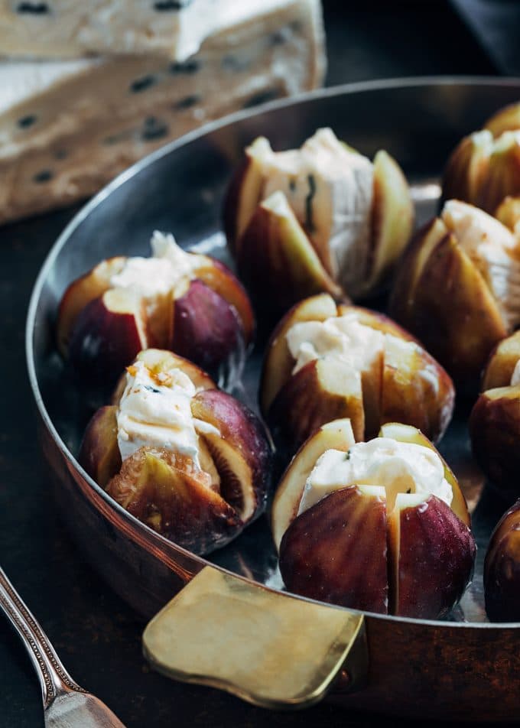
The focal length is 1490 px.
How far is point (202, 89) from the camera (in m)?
0.531
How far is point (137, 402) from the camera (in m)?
0.361
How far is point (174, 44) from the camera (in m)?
0.501
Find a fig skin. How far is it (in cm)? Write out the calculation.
Pixel: (373, 537)
Edge pixels: (275, 496), (469, 579)
Apparent span = sqrt((469 - 275)**2 + (579 - 496)**2) = 211 px
Real span ~ 4.8 cm
Depth = focal length * real span / apparent span = 1490 * 4.8 / 211 = 33.9 cm
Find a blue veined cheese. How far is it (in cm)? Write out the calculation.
Pixel: (326, 199)
Edge pixels: (300, 147), (363, 269)
Apparent span = sqrt((363 - 300)**2 + (269 - 147)**2) = 137 px
Real span ~ 4.1 cm
Depth = focal length * real span / apparent span = 1490 * 4.1 / 137 = 44.6 cm
